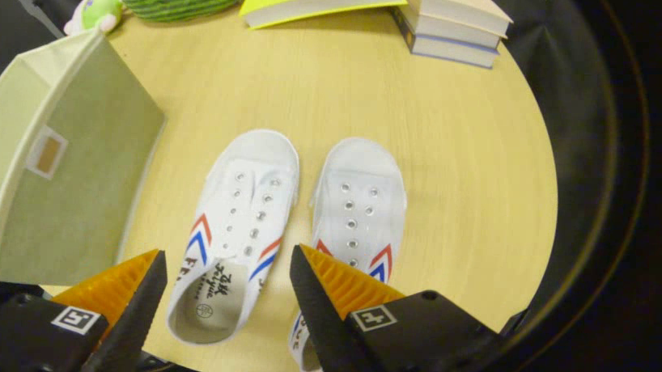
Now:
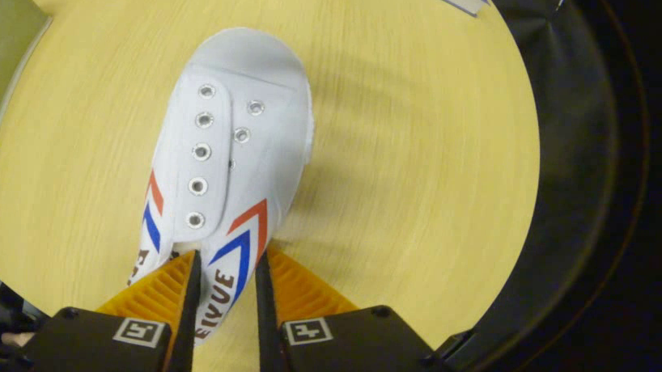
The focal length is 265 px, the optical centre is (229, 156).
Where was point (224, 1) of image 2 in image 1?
[320, 103]
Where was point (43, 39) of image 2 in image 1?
[160, 131]
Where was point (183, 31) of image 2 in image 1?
[298, 131]
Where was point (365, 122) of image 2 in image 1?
[431, 182]
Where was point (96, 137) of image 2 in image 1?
hidden
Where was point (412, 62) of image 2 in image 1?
[452, 131]
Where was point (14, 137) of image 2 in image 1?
[154, 219]
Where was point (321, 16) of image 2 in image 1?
[390, 108]
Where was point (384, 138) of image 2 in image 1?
[444, 190]
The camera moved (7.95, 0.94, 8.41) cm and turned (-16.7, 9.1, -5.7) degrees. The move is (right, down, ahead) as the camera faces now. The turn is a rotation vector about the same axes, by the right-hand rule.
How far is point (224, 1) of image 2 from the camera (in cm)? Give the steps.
Same point in image 1: (320, 103)
Lens distortion: too large to triangulate
Depth ≈ 20.2 cm
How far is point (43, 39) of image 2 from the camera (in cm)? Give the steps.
Same point in image 1: (160, 131)
Lens distortion: too large to triangulate
Depth ≈ 22.5 cm
